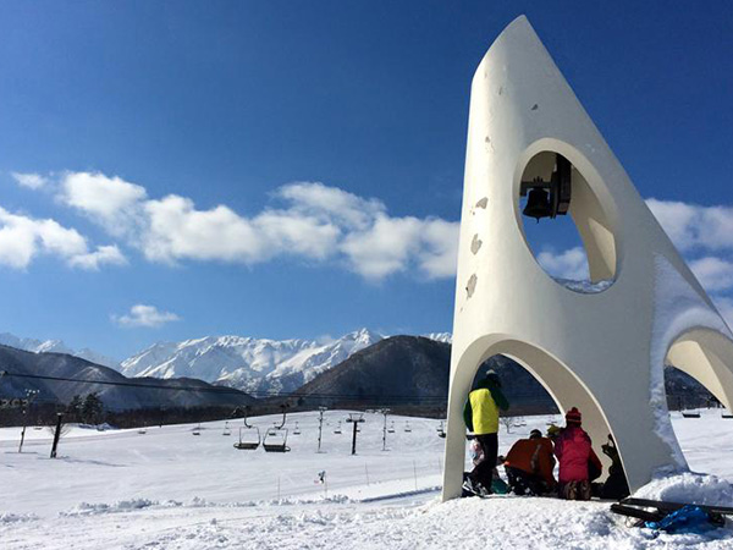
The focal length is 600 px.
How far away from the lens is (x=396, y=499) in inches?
735

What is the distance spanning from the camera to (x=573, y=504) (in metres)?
8.00

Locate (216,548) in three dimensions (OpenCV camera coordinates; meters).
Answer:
(-1.70, 3.10, 6.76)

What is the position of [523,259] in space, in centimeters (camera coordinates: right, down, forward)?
(253, -25, 995)

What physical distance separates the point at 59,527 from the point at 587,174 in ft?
34.5

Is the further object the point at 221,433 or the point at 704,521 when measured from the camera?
the point at 221,433

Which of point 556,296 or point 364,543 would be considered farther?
point 556,296

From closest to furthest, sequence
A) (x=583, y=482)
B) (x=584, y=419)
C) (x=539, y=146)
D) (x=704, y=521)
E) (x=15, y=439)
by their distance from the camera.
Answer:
(x=704, y=521) → (x=583, y=482) → (x=539, y=146) → (x=584, y=419) → (x=15, y=439)

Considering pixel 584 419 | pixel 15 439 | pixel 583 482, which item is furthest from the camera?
pixel 15 439

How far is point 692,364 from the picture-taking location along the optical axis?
12.2 meters

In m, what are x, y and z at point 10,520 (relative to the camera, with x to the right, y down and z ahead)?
(-6.57, 4.52, 10.77)

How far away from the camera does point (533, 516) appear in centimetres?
758

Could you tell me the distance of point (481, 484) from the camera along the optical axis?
10234 mm

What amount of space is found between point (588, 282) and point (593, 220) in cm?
462

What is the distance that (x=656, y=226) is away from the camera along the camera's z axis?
1023 cm

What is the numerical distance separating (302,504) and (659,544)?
9.18 meters

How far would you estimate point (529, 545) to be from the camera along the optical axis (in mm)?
6460

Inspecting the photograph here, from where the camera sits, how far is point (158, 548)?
6822mm

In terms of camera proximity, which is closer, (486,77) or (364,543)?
(364,543)

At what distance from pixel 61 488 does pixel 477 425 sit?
25304 millimetres

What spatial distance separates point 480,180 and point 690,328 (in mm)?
4263

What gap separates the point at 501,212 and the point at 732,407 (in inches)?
215

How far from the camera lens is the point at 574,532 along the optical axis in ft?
22.3
